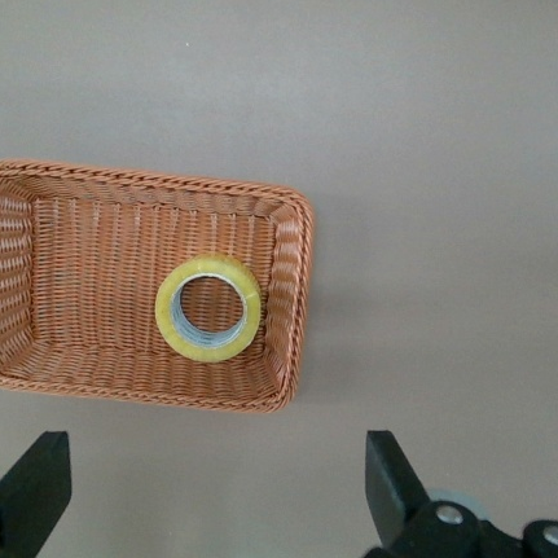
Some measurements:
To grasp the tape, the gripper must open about 0.109 meters.
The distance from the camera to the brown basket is 0.566 meters.
